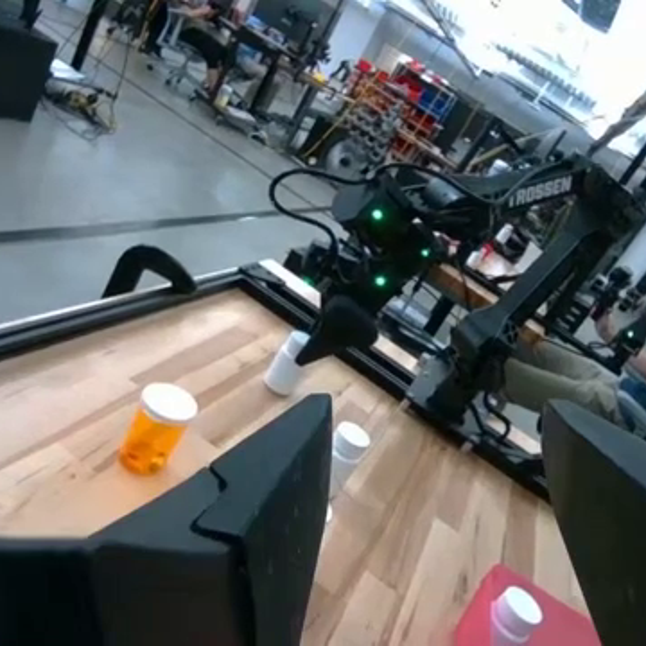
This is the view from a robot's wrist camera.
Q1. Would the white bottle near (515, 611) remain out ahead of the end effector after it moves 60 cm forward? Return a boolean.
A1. false

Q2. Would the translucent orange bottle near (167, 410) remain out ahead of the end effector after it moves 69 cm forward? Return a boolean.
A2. false

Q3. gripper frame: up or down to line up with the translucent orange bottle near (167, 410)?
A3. down

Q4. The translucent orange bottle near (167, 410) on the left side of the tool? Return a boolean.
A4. true

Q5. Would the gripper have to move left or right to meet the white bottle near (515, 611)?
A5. right

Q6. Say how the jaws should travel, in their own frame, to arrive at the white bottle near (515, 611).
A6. 8.9 cm right, 32.4 cm down and 27.0 cm forward

